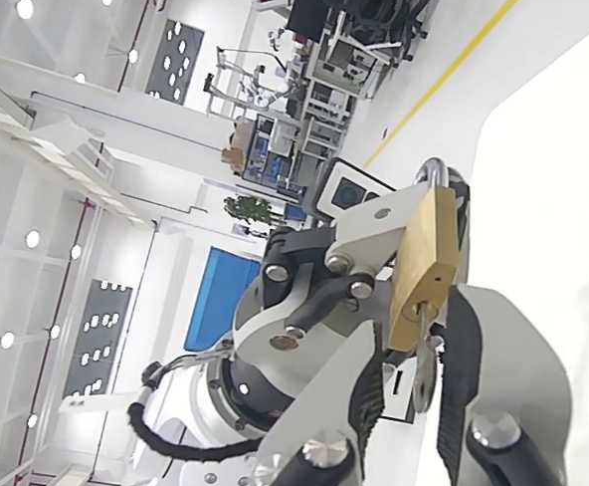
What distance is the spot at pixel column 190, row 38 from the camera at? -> About 752 centimetres from the camera.
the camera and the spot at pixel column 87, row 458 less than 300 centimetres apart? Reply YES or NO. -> NO
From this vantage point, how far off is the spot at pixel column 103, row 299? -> I'd estimate 733 centimetres.
